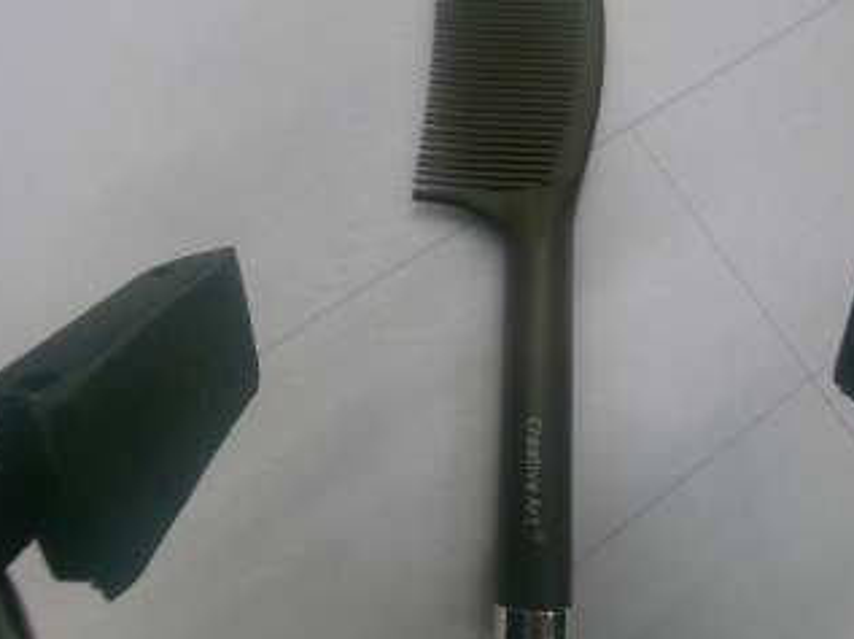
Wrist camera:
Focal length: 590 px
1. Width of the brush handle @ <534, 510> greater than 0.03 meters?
No
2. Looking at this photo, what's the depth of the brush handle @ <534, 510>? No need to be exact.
Around 14 centimeters
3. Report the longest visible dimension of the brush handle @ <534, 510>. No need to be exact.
Around 9 centimeters
